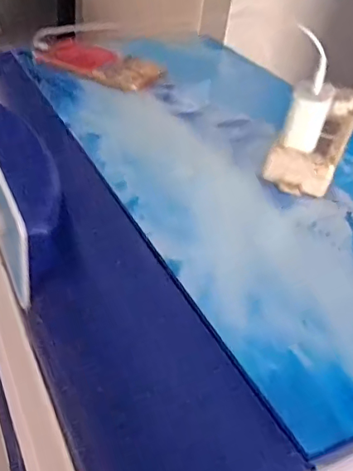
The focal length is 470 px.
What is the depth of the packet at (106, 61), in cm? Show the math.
Edge pixels: (35, 49), (154, 84)
Real size: about 15.2 cm
Size in pixels = sqrt((154 - 35)^2 + (84 - 49)^2) = 124 px
Distance from the camera = focal length * real size / size in pixels = 470 * 15.2 / 124 = 57.6 cm
